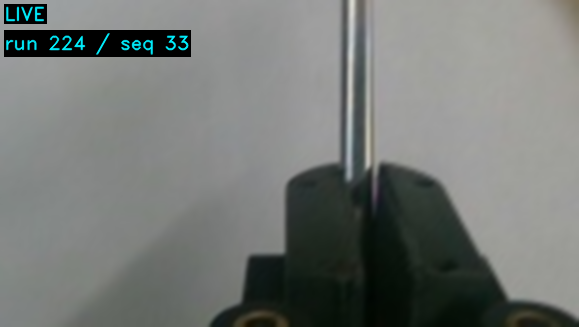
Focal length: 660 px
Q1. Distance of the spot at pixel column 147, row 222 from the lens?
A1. 15.0 centimeters

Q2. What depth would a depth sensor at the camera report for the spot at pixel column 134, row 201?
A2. 15.1 centimeters

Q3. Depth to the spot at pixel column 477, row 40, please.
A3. 18.7 centimeters

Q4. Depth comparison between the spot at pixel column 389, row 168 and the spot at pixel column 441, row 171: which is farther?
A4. the spot at pixel column 441, row 171

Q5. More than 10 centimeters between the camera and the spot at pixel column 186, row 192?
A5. yes

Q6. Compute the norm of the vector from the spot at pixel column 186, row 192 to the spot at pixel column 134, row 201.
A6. 1.2 centimeters

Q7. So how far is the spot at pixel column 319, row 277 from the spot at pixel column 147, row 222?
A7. 8.1 centimeters

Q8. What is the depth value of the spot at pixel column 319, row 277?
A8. 7.7 centimeters

